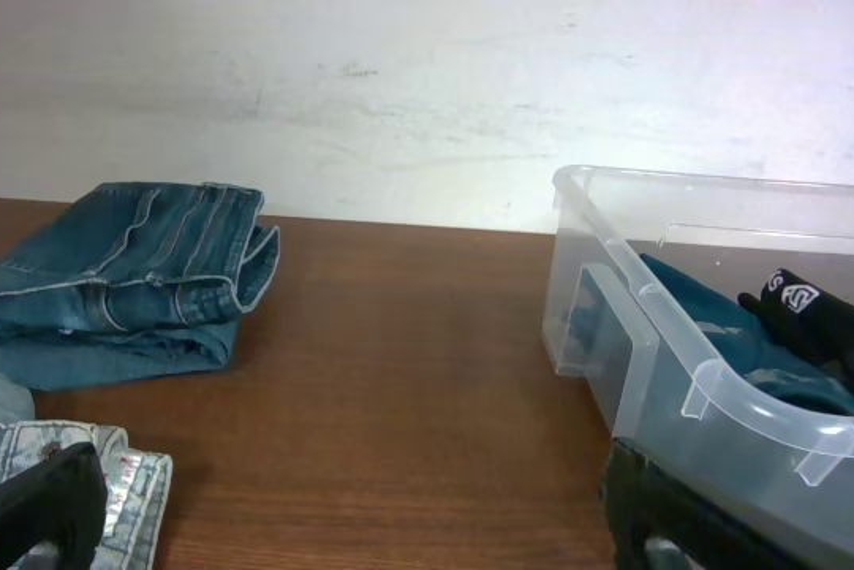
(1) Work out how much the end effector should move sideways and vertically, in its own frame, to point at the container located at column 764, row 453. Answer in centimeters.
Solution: Right by 14.2 centimeters / down by 5.8 centimeters.
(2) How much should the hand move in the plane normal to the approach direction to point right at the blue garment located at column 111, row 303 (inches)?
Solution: Left by 6.6 inches / down by 3.6 inches.
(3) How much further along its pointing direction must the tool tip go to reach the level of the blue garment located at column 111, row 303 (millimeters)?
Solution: 235 millimeters.
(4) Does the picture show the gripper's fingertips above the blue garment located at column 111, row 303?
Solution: No.
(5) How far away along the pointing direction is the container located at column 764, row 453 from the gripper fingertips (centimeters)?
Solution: 6.2 centimeters.
